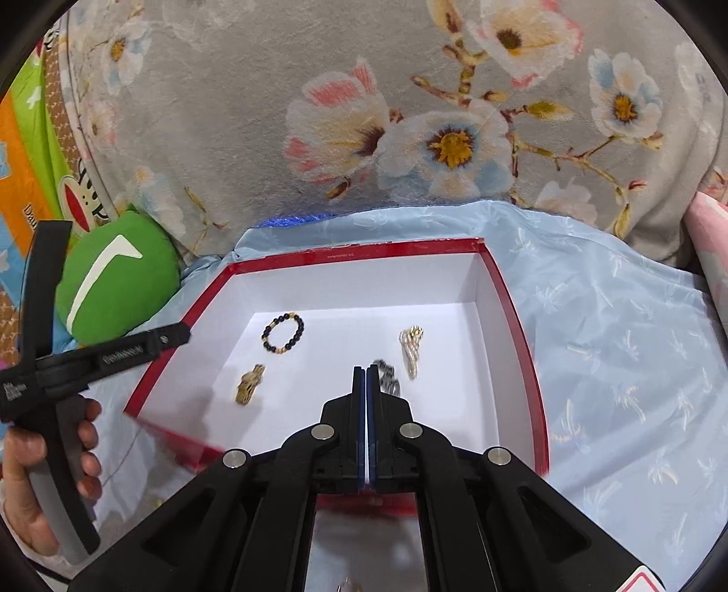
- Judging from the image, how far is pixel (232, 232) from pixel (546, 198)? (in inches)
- Around 23.2in.
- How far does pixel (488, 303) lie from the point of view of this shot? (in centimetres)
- The depth is 26.8cm.
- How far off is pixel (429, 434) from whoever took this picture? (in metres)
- Its depth is about 0.076m.
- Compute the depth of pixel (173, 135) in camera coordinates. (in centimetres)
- Its depth is about 34.9cm.
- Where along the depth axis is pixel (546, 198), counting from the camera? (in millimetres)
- I'd estimate 376mm.
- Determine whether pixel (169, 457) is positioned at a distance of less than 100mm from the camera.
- No
